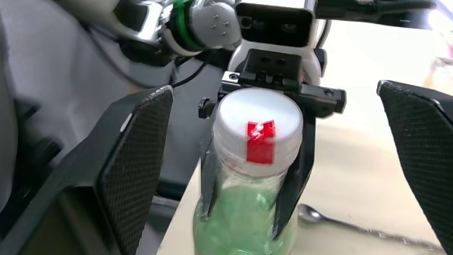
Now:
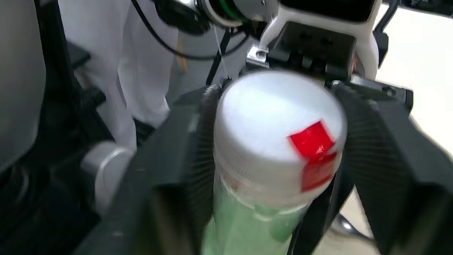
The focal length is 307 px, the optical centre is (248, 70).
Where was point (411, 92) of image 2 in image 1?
[344, 92]
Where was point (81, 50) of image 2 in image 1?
[29, 100]
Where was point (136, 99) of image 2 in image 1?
hidden
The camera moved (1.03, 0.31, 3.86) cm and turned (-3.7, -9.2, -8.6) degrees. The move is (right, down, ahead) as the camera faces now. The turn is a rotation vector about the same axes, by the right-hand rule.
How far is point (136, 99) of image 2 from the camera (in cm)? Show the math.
In image 1: hidden, so can't triangulate
Estimated depth ≈ 100.1 cm
